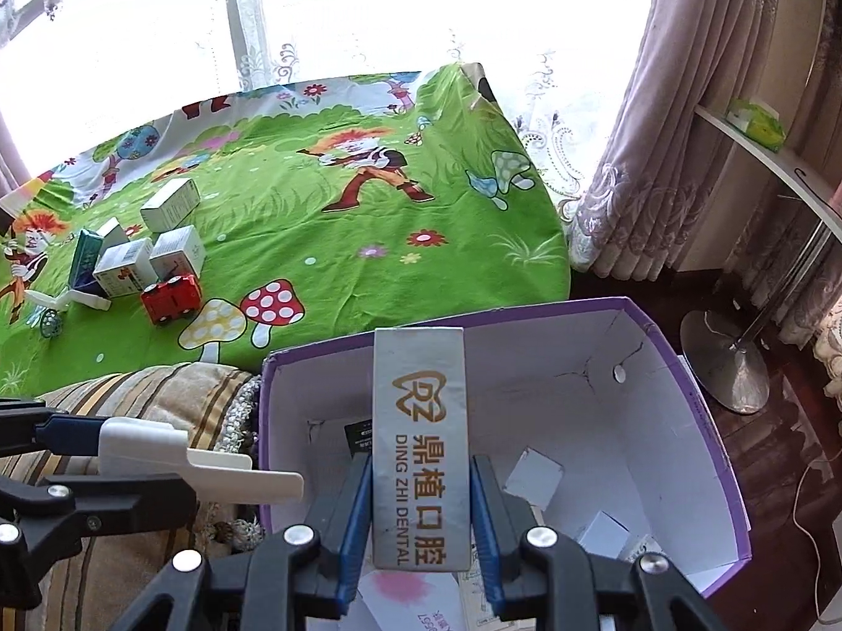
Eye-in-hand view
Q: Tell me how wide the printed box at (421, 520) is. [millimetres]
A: approximately 29 millimetres
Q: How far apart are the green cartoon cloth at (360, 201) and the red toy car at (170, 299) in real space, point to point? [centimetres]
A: approximately 21.9 centimetres
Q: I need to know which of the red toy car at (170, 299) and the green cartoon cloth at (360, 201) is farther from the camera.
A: the green cartoon cloth
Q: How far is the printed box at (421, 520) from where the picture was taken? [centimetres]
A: approximately 10.6 centimetres
